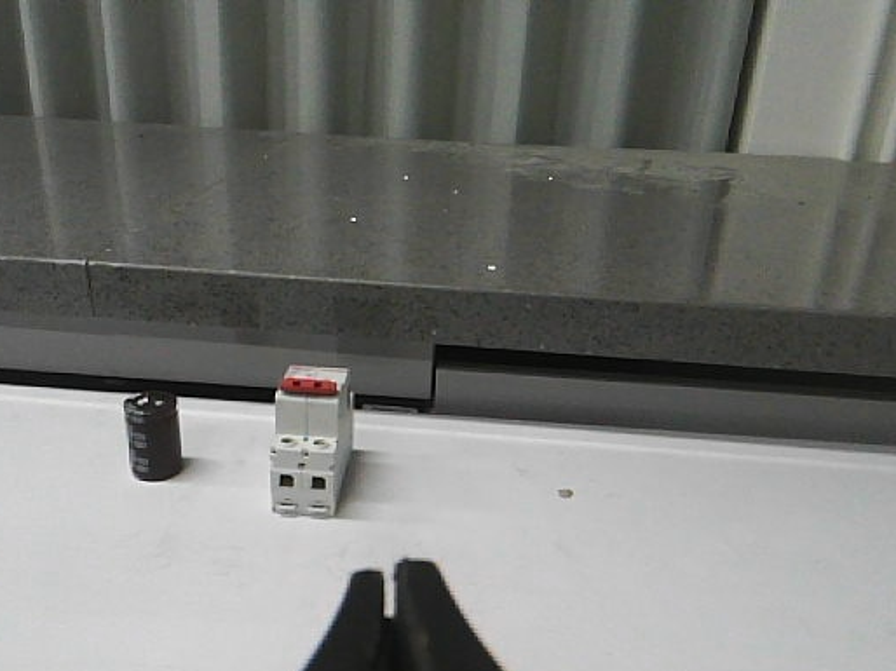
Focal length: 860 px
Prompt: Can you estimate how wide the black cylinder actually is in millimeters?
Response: It measures about 29 millimeters.

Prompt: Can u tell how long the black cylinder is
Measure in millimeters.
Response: It measures roughly 52 millimeters.

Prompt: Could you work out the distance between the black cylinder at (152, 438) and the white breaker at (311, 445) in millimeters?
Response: The distance is about 96 millimeters.

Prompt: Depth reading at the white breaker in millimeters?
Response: 465 millimeters or so.

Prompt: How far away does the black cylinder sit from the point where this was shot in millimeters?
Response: Approximately 490 millimeters.

